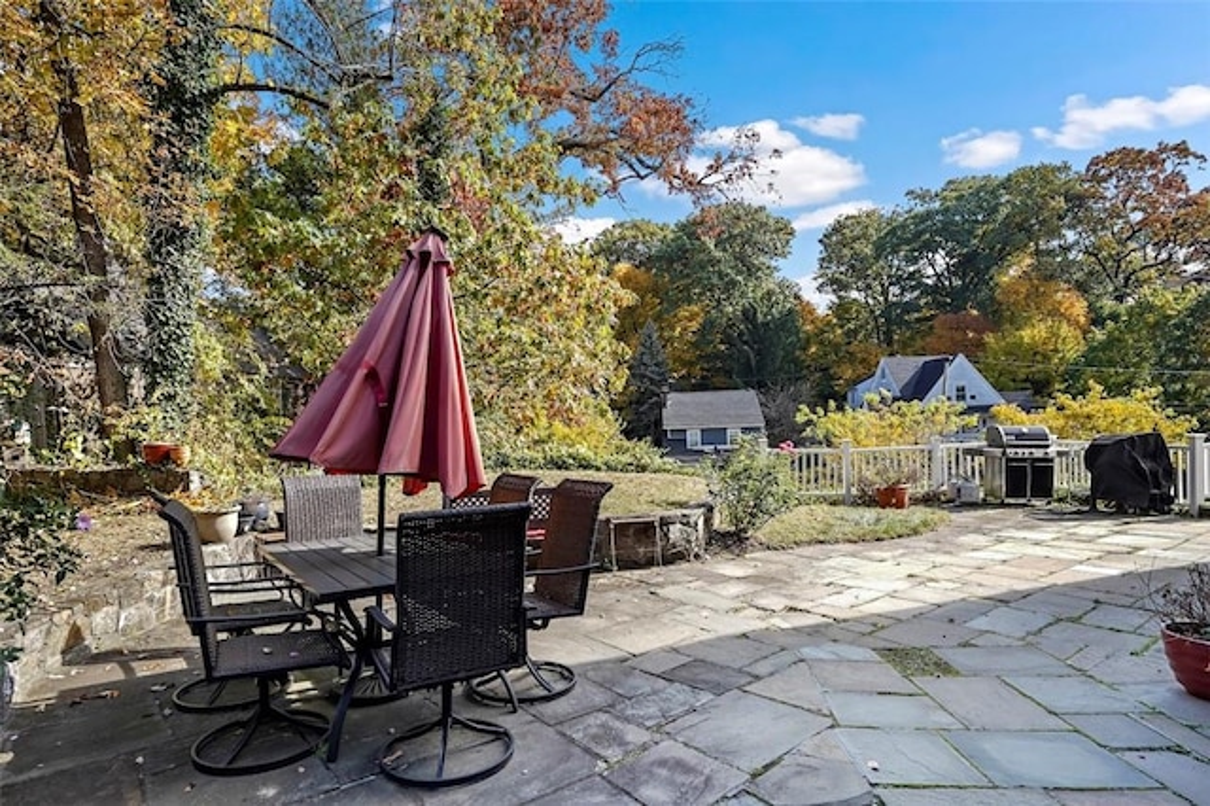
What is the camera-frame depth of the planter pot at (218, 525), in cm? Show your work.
Opposite edges: (191, 511), (239, 511)
Actual span across the line of sight ≈ 32.3 cm
Apparent span = 239 − 191 = 48 px
Focal length ≈ 710 px
Depth = focal length × actual span ÷ apparent span = 710 × 32.3 ÷ 48 = 477.8 cm
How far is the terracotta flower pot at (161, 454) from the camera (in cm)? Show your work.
Opposite edges: (142, 458), (182, 458)
Actual span across the line of sight ≈ 33.9 cm
Apparent span = 182 − 142 = 40 px
Depth = focal length × actual span ÷ apparent span = 710 × 33.9 ÷ 40 = 601.7 cm
